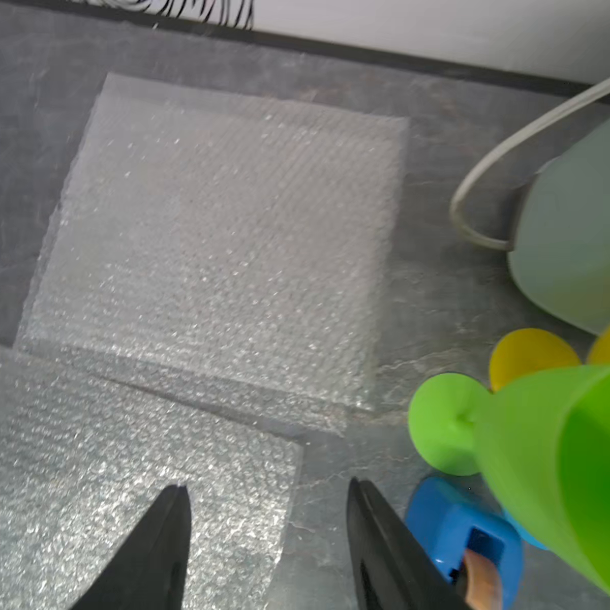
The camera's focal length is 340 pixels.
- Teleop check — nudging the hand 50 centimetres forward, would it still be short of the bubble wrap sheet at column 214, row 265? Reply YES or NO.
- NO.
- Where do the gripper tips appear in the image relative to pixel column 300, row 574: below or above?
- Above.
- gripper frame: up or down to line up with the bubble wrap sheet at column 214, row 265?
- Down.
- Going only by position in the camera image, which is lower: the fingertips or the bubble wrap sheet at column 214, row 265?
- The fingertips.
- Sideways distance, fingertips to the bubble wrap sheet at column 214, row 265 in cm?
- Left by 5.1 centimetres.
